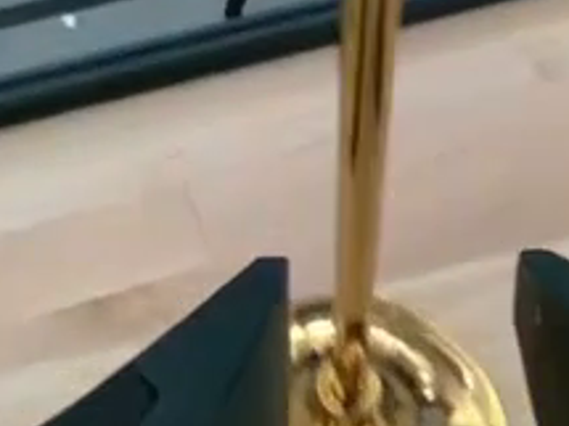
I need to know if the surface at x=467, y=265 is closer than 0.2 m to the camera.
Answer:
No.
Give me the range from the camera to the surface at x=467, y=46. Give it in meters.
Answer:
0.457
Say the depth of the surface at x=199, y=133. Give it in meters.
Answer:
0.426
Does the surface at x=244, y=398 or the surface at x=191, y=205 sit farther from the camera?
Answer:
surface at x=191, y=205
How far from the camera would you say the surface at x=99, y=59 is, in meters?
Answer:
0.436
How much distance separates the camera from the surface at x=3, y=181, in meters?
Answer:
0.413
